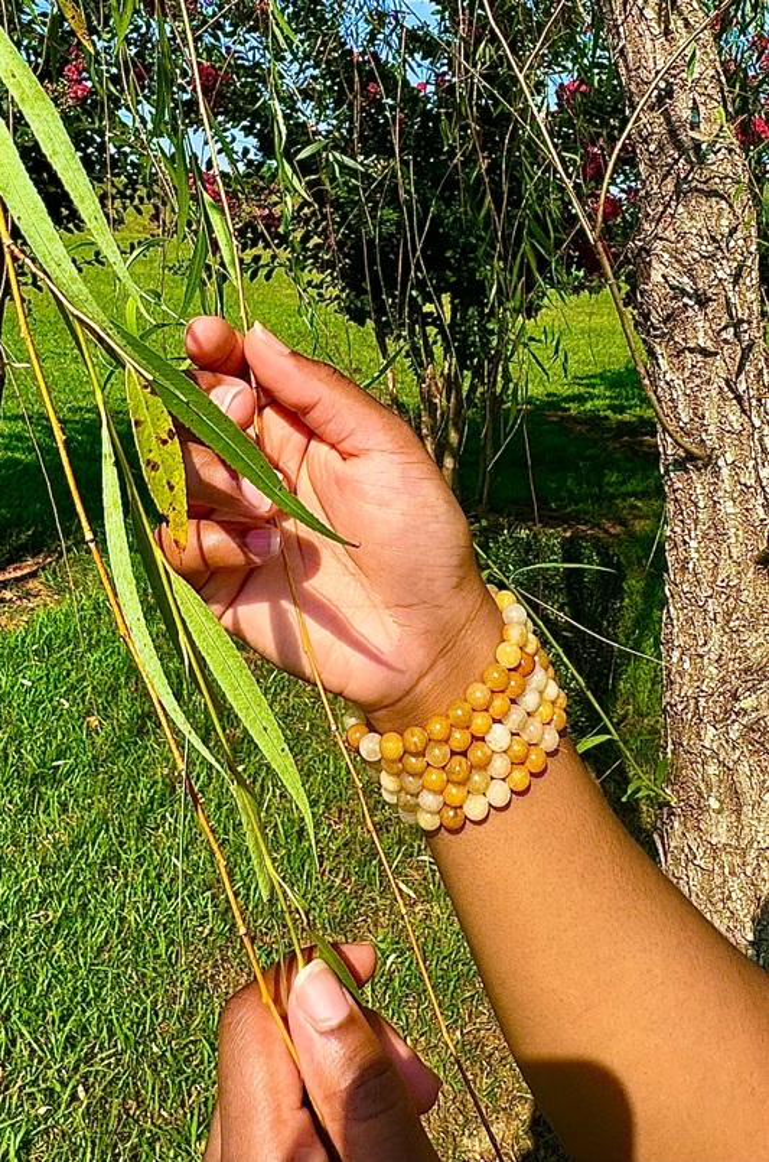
Question: What is the distance between the green leaf @ <133, 595> and the spot at <359, 560>, measured point to point? Roughly is fine.
Answer: 18 cm

Question: Does the green leaf @ <133, 595> or the yellow jade bracelet @ <471, 735> sit farther from the camera?
Answer: The yellow jade bracelet is the more distant one.

Question: Depth to the spot at <359, 560>, please. Roughly is fine.
Answer: 58 cm or so.

Question: Is the gap between the camera and the spot at <502, 817> smaller than 40 cm?
Answer: no

Question: Let me know the depth of the spot at <326, 583>. Roughly is fine.
Answer: Looks like 58 cm.

Question: What depth does the camera see the spot at <354, 583> at? Roughly is fine.
Answer: It's 59 cm away.

